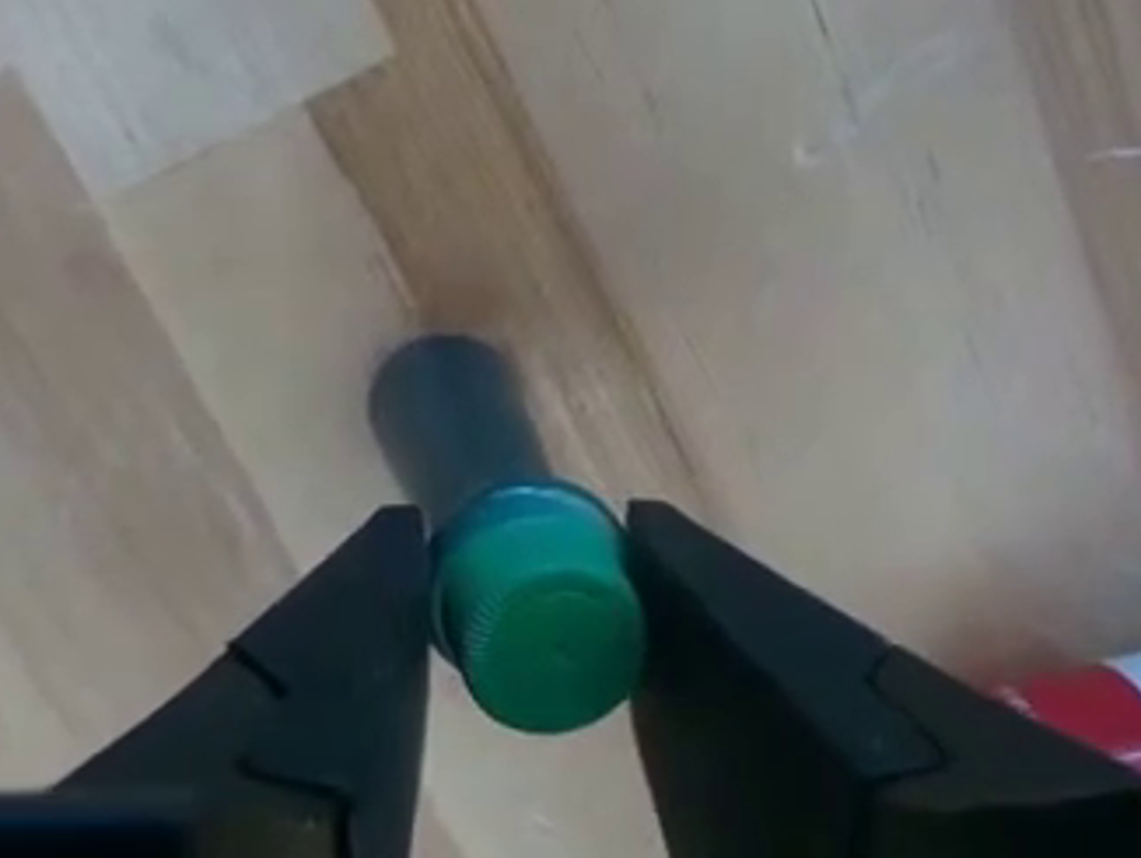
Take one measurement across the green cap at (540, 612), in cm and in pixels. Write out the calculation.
Actual span ~ 2.0 cm
Endpoints: (540, 485), (540, 730)
Span in the image = 730 - 485 = 245 px
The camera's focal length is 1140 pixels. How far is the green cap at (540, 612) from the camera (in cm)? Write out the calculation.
Distance from the camera = focal length * actual span / span in the image = 1140 * 2.0 / 245 = 9.3 cm
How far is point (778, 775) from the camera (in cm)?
7.2
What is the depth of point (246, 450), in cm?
15.6
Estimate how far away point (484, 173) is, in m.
0.144
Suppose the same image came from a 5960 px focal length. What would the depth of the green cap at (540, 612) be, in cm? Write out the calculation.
Distance from the camera = focal length * actual span / span in the image = 5960 * 2.0 / 245 = 48.7 cm
